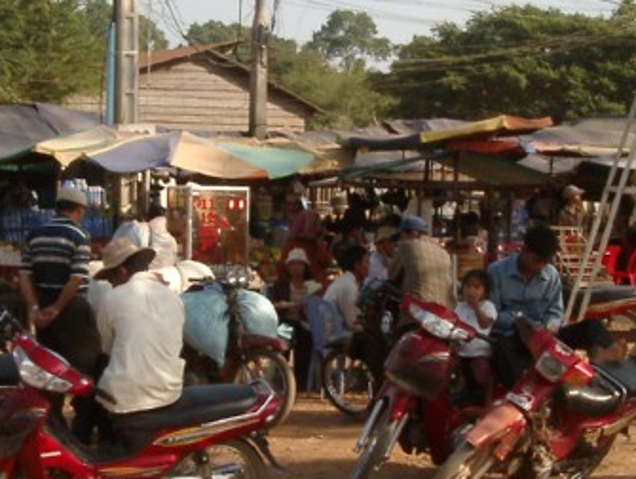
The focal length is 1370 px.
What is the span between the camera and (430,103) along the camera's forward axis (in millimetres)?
39587

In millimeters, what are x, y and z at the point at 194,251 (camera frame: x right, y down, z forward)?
(-1298, 131, 14391)

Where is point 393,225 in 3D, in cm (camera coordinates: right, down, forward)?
(94, -17, 1690)

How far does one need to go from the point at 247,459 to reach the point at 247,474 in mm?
84

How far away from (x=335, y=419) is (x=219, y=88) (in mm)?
29171

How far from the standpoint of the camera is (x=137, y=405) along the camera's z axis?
6.76m

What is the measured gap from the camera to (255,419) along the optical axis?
687 cm

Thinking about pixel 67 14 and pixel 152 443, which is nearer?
pixel 152 443

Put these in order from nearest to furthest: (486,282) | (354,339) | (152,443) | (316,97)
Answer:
(152,443)
(486,282)
(354,339)
(316,97)

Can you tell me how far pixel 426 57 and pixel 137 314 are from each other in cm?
3413

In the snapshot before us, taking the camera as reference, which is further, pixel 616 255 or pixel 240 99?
pixel 240 99

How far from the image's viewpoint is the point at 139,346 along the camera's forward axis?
6.81m

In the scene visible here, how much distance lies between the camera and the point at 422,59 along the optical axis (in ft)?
129

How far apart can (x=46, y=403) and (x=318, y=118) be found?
33.7 metres

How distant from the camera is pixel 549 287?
7942mm

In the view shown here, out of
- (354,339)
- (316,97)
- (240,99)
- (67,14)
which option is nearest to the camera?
(354,339)

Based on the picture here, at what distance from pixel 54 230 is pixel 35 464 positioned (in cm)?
235

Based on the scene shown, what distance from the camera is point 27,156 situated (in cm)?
1547

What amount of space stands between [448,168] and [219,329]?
404 inches

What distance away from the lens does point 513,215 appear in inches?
848

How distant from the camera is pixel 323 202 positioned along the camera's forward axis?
109ft

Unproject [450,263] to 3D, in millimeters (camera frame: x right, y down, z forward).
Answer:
(961, 172, 9903)
